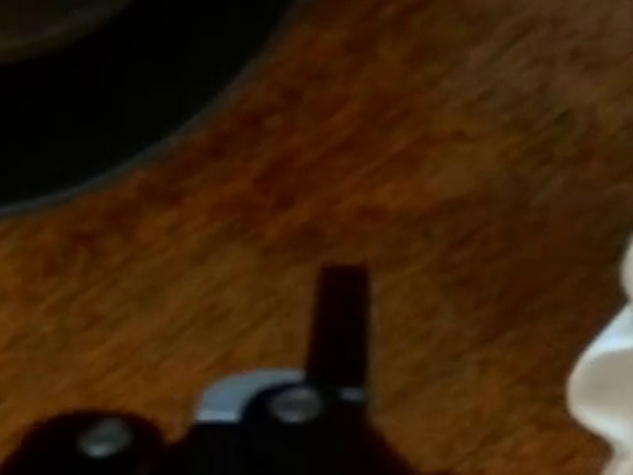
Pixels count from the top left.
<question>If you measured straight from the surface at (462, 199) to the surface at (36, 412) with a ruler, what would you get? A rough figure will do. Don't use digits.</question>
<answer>eight centimetres</answer>
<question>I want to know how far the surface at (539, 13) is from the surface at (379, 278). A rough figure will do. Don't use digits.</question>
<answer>five centimetres</answer>
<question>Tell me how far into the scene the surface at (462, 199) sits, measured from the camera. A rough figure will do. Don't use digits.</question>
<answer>nineteen centimetres</answer>
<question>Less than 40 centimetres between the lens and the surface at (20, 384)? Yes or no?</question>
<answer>yes</answer>
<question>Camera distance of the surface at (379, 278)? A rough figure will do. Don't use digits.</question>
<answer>nineteen centimetres</answer>
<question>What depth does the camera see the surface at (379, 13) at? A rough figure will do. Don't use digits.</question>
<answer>eighteen centimetres</answer>
